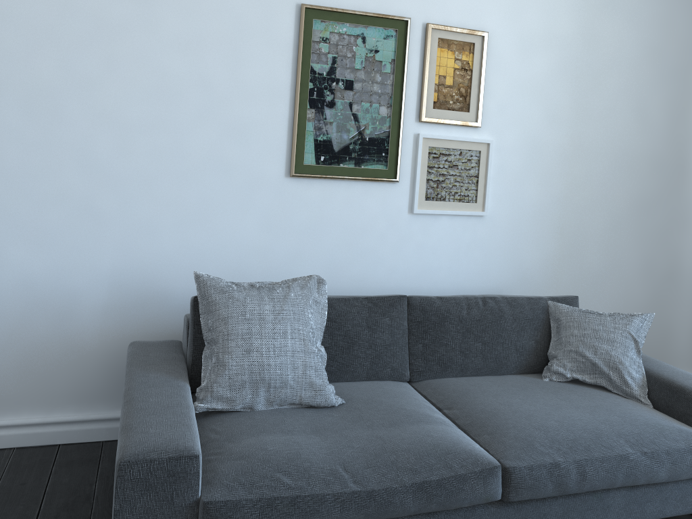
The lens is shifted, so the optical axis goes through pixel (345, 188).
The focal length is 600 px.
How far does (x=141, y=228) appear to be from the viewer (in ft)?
8.66

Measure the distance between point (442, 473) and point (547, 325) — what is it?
3.96 feet

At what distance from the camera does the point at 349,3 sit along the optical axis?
2874 mm

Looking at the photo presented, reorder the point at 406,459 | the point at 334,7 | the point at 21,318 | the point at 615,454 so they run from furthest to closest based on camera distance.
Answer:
1. the point at 334,7
2. the point at 21,318
3. the point at 615,454
4. the point at 406,459

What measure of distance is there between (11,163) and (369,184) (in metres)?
1.59

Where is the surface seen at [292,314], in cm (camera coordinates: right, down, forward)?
(-20, 48, 225)

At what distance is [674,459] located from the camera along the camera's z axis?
2.12 metres

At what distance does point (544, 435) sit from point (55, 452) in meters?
1.98

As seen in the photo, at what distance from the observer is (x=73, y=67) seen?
251cm

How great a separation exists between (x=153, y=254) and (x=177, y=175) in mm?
369

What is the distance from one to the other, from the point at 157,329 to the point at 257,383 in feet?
2.61

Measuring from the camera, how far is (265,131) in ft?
9.14

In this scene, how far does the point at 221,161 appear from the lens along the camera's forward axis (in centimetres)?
273

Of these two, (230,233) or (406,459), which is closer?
(406,459)

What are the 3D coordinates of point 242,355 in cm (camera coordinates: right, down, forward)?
(-37, 59, 211)

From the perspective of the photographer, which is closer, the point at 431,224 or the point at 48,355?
the point at 48,355

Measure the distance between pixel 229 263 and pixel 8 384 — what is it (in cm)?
104

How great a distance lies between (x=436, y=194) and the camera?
308cm

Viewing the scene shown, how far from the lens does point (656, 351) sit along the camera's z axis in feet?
11.9

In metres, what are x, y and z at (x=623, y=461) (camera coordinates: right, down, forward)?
(0.96, 0.94, 2.06)

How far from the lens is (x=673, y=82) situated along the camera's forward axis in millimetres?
3530

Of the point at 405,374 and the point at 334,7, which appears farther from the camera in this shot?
the point at 334,7

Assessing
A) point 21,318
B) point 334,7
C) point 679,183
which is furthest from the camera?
point 679,183
